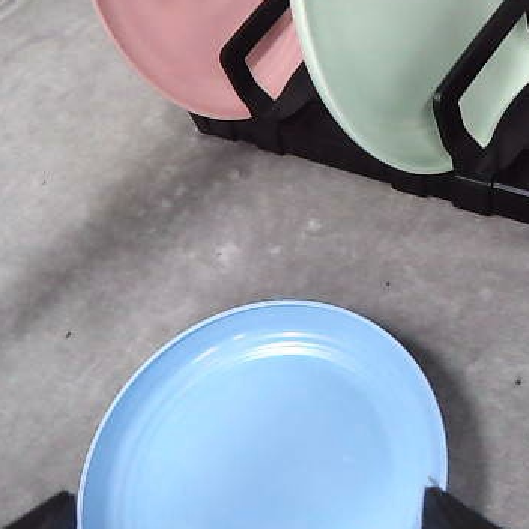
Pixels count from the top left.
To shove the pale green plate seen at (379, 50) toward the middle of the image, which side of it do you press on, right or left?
right
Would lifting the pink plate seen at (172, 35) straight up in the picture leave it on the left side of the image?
yes
